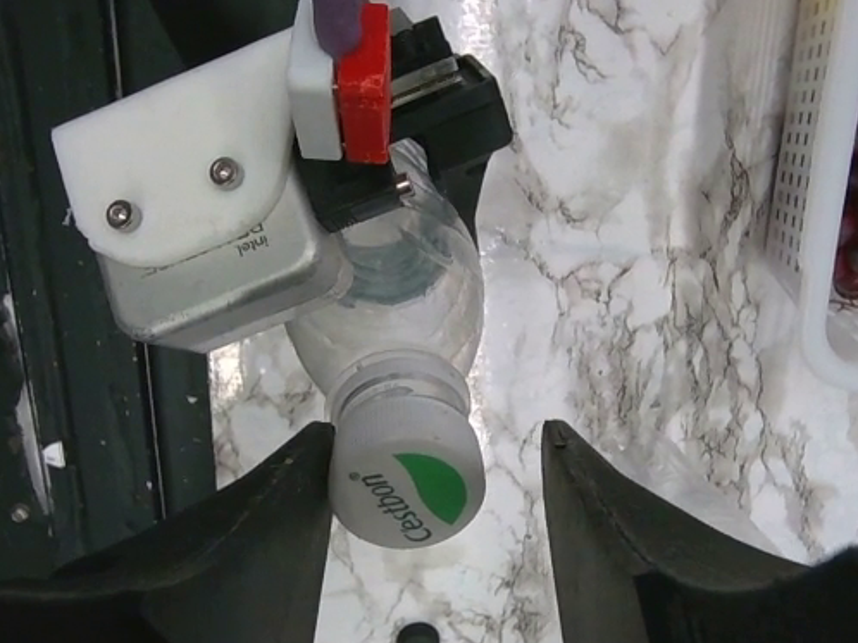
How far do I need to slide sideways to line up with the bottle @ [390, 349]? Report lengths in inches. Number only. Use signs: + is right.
-0.4
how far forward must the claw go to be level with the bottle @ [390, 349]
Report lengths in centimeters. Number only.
1.7
